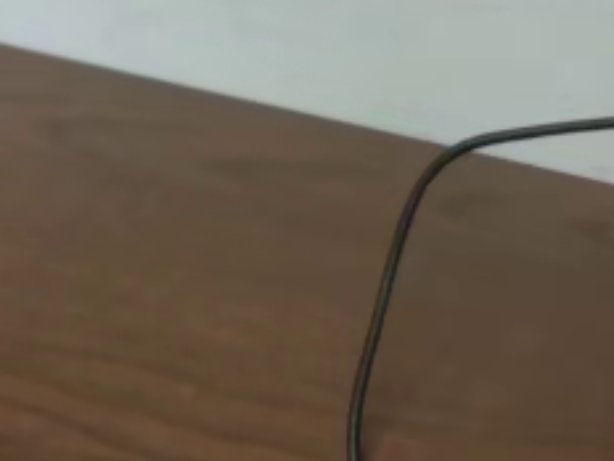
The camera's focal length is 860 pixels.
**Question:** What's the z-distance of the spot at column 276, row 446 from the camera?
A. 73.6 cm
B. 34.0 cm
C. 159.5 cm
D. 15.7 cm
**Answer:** B. 34.0 cm

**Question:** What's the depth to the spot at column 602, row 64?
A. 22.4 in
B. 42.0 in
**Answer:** A. 22.4 in

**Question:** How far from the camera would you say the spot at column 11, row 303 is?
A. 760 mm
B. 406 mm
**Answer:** B. 406 mm

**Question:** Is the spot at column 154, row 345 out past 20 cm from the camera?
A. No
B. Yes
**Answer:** B. Yes

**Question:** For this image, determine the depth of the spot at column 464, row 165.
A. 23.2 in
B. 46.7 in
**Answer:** A. 23.2 in

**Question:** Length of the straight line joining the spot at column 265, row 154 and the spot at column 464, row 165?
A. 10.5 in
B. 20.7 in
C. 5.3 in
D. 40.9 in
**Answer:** C. 5.3 in

